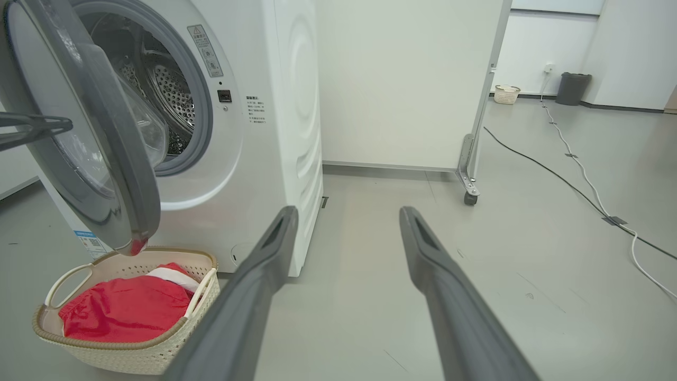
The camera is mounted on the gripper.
From the lens, the basket located at (132, 357) is about 42.0 cm away.
The distance from the camera to the washing machine located at (254, 159) is 47.6 cm.
The depth of pixel (386, 196) is 105.5 cm.
Out of the clothes located at (126, 309) and pixel (587, 194), closest to the camera is the clothes located at (126, 309).
In camera coordinates, pixel (555, 39) has a depth of 226.1 cm.
Of the two, pixel (471, 132) and pixel (521, 101), the farther is pixel (521, 101).
As the crow flies, pixel (386, 196) to the washing machine located at (254, 159) is 67.7 cm.
The straight-line distance between the clothes located at (126, 309) and the basket located at (132, 357) is 9.8 cm.
